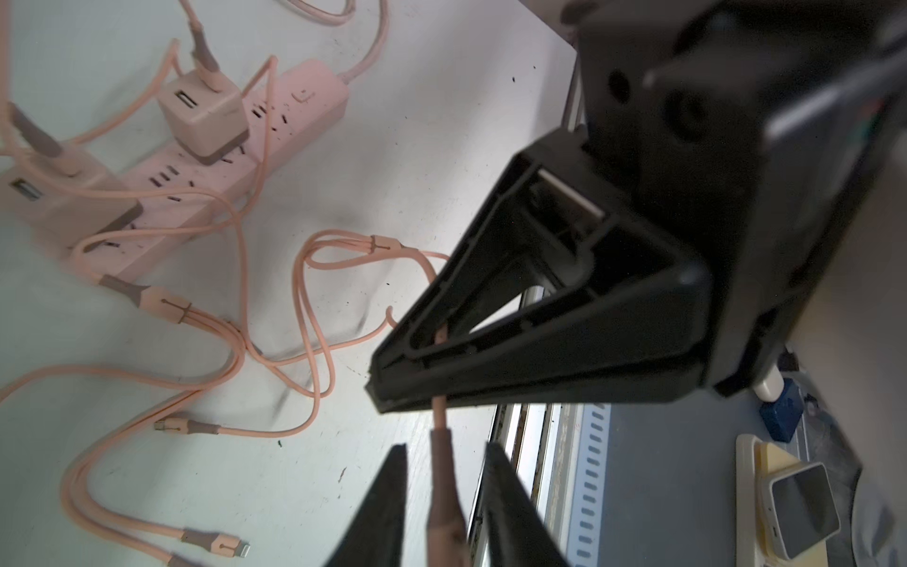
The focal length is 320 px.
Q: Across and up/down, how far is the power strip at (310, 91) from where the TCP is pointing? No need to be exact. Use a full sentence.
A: To center the power strip at (310, 91) on the tool axis, the gripper moves 12 centimeters to the left and 10 centimeters up.
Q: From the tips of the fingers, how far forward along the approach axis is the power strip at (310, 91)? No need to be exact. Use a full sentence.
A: Moving straight along its axis, the tool tip reaches the level of the power strip at (310, 91) after 25 centimeters.
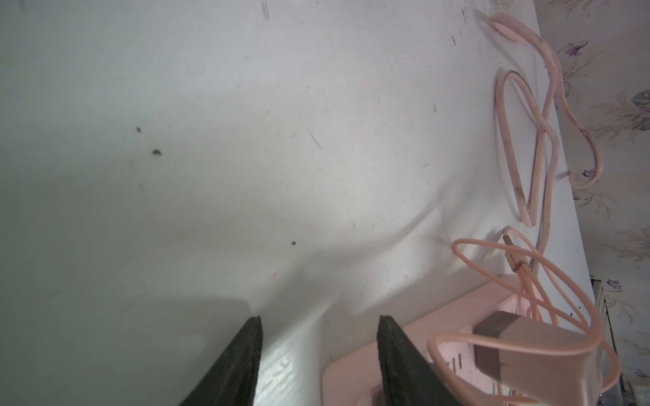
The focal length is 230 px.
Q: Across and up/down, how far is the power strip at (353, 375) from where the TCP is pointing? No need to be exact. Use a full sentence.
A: To center the power strip at (353, 375) on the tool axis, the gripper moves 1 centimeter to the right and 3 centimeters down.
